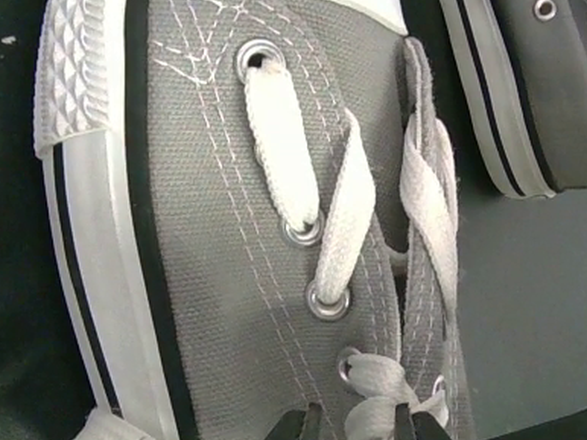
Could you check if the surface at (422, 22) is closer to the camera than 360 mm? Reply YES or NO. YES
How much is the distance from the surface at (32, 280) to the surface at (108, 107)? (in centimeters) 4 cm
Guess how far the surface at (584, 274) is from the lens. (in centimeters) 37 cm
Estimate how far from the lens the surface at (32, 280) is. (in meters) 0.12 m
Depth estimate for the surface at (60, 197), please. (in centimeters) 11 cm
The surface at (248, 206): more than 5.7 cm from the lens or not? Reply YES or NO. YES
